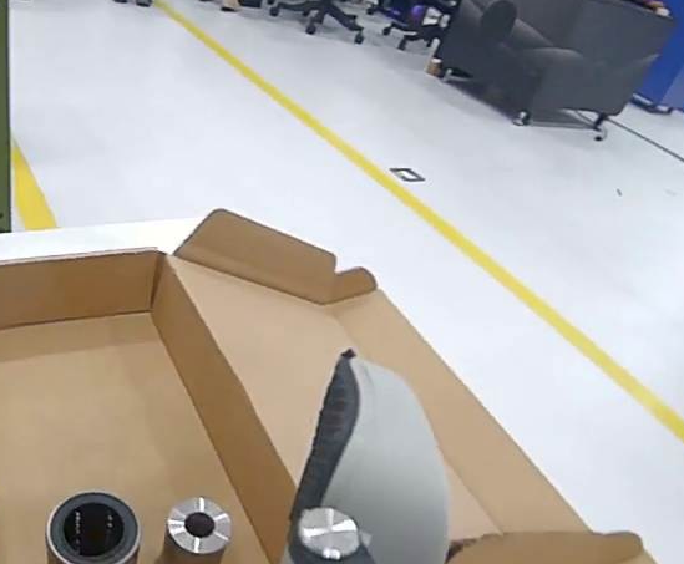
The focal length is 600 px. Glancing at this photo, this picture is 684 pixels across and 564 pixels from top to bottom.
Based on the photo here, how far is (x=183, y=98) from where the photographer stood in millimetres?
2660

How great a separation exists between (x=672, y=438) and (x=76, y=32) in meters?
3.020

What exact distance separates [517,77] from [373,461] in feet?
12.470

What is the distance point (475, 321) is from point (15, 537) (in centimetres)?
165.0

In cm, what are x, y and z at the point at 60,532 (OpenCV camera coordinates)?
(-14.5, 12.9, 27.3)

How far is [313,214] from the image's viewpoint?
6.978 ft

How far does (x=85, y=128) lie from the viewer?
2.187 metres

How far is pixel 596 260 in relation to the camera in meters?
2.508

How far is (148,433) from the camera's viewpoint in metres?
0.425

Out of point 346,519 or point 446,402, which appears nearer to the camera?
point 346,519

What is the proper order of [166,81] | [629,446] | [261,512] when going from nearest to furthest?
[261,512] → [629,446] → [166,81]

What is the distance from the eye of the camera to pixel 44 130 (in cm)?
208.7

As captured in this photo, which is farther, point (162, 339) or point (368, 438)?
point (162, 339)

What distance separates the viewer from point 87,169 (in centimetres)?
194.2

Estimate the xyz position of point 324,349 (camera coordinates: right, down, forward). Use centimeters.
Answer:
(-1.8, 6.0, 55.0)

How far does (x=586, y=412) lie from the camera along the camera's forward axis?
1.689 meters

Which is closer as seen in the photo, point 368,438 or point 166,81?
point 368,438

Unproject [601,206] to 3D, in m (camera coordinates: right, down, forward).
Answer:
(1.077, -0.306, 3.022)

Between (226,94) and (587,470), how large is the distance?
2146 mm

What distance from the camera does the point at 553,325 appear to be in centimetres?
200.3

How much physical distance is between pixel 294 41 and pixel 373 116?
3.600ft

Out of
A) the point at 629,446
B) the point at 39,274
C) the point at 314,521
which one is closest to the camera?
the point at 314,521

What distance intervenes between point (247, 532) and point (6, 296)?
0.274 meters
